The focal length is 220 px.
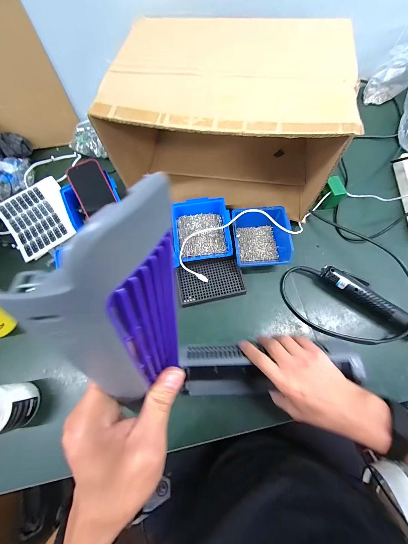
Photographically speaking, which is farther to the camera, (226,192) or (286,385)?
(226,192)

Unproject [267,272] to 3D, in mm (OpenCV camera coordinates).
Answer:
(137, 0, 471)

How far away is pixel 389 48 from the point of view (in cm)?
59.1

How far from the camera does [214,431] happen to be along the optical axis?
0.36 m

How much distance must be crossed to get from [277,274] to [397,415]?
0.27m

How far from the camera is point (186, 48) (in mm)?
397

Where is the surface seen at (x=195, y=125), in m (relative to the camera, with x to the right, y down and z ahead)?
(-0.014, -0.228, 0.339)

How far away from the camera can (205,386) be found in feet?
1.23

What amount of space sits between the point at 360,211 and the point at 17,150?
0.93 m

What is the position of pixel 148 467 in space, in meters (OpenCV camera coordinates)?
(-0.041, 0.144, 0.161)

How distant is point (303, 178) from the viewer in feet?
1.82

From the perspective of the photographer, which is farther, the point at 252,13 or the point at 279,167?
the point at 252,13

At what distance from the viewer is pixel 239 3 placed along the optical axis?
667 mm

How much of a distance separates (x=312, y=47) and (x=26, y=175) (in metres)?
0.71

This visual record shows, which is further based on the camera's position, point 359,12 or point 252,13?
point 252,13

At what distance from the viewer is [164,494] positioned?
0.22m

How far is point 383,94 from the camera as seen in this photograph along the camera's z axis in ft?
2.13

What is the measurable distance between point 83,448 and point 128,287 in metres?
0.14

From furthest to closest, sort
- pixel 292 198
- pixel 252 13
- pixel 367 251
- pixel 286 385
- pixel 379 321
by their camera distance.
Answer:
pixel 252 13, pixel 292 198, pixel 367 251, pixel 379 321, pixel 286 385

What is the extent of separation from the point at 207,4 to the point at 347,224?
0.81m

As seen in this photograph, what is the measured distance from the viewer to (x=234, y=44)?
388 millimetres

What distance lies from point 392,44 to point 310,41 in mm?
456

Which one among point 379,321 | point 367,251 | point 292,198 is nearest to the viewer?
point 379,321
